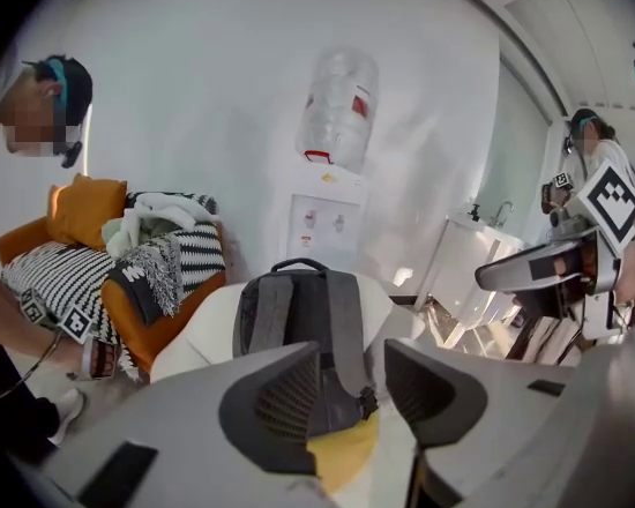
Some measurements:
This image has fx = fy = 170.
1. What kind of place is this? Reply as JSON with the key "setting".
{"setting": "indoor room"}
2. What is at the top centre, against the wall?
It is a large clear water bottle turned upside down on a dispenser.
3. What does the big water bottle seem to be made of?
Clear plastic
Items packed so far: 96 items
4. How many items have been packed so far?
So far, 96 items have been packed.
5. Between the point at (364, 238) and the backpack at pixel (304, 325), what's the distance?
74.0 cm
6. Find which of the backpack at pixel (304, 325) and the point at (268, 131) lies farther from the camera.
the point at (268, 131)
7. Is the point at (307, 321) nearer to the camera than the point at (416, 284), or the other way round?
the point at (307, 321)
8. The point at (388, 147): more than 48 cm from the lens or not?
yes
